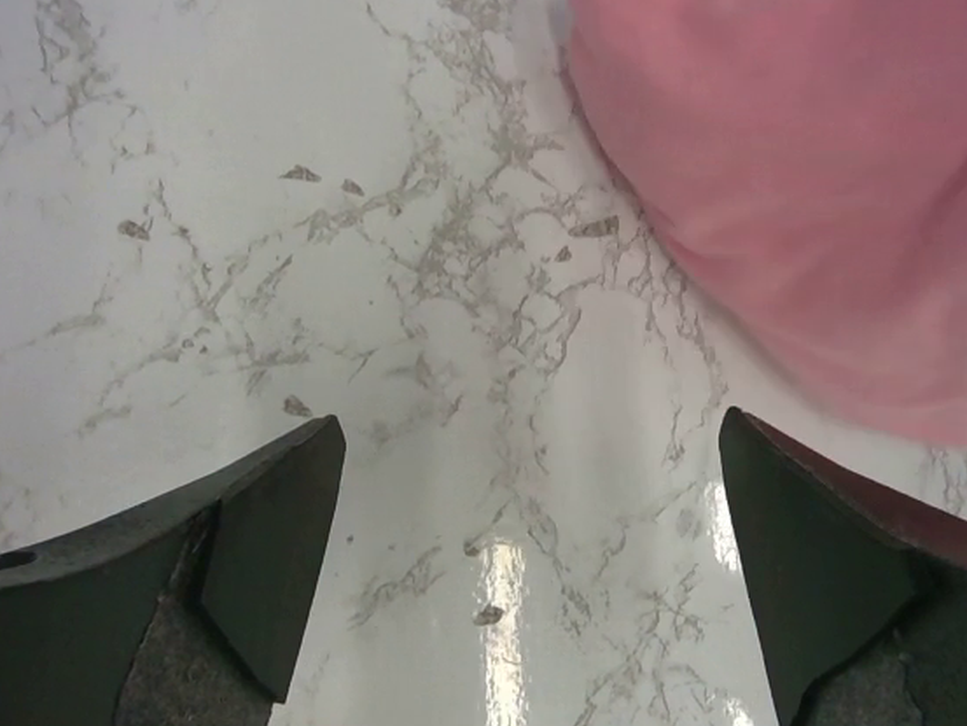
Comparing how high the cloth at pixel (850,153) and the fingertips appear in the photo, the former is higher.
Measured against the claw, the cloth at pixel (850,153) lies right.
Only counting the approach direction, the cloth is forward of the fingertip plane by 110 mm.
